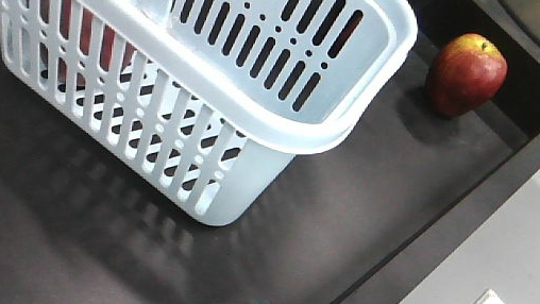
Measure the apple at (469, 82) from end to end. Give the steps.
True size ≈ 7.1 cm
Edges: (439, 52), (487, 100)
Size in pixels = √((487 - 439)² + (100 - 52)²) = 68 px
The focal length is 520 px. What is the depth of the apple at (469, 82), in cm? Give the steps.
Depth = focal length × true size / size in pixels = 520 × 7.1 / 68 = 54.3 cm
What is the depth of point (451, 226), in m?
0.400
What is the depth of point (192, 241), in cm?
38.6
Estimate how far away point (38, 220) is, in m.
0.351
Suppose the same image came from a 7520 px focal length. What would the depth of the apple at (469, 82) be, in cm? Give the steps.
Depth = focal length × true size / size in pixels = 7520 × 7.1 / 68 = 785.2 cm
